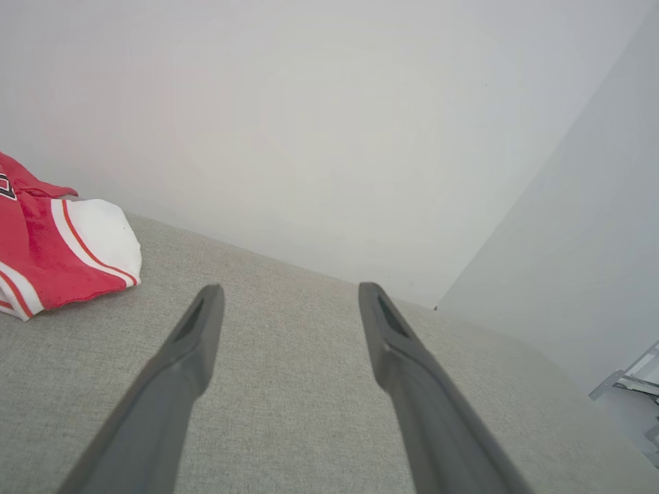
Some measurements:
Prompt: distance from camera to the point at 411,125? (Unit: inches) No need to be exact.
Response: 25 inches.

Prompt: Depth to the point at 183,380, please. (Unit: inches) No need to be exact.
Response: 3 inches.

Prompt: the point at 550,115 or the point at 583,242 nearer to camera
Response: The point at 550,115.

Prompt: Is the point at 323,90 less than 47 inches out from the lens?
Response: Yes.

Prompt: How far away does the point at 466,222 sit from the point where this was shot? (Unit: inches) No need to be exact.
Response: 30 inches.

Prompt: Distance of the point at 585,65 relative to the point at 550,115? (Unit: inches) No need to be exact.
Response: 4 inches.

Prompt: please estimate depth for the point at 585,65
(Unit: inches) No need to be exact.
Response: 26 inches.

